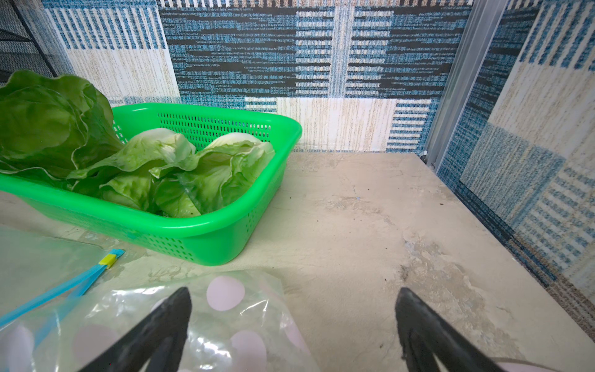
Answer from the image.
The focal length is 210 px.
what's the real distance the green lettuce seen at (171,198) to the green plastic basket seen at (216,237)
8.5 cm
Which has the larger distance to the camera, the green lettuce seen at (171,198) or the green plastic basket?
The green lettuce
